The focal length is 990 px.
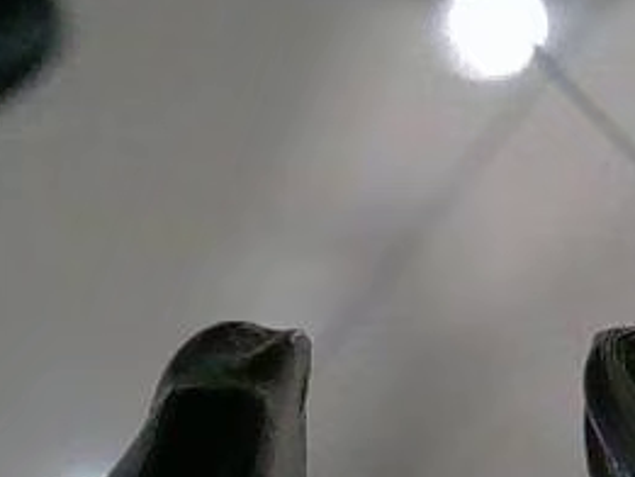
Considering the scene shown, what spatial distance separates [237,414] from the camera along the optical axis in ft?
0.246

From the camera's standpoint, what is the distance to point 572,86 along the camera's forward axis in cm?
70.7

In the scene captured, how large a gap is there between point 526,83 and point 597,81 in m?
0.062

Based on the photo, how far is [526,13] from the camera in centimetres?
68.1

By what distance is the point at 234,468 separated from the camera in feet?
0.233

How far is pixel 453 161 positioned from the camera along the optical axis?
2.256 ft

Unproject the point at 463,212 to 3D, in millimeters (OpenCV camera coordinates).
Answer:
(104, -18, 699)

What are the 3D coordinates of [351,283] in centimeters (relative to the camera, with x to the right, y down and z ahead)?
(2.4, 3.3, 69.2)

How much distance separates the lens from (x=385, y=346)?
710 millimetres

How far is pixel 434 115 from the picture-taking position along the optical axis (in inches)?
26.63

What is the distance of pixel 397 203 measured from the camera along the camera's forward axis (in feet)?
2.246

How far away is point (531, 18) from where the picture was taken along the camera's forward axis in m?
0.684

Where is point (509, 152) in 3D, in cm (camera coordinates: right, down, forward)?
(13.7, -6.1, 69.8)
